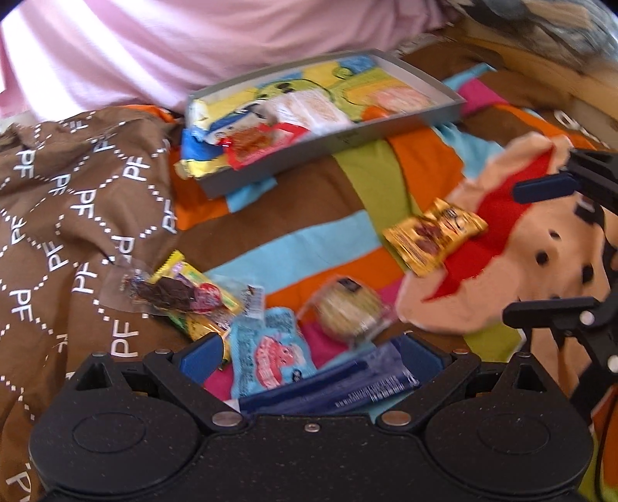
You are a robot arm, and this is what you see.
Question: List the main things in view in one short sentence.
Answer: A black gripper, several snack packets, a grey tray holding more packets, a colourful patterned sheet and a pink cloth are in view.

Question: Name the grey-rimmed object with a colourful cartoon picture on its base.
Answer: A tray

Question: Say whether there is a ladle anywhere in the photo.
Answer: No, there isn't one.

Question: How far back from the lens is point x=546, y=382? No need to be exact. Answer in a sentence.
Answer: The estimated depth of point x=546, y=382 from the camera is 66mm.

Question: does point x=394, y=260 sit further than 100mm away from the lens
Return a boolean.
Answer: true

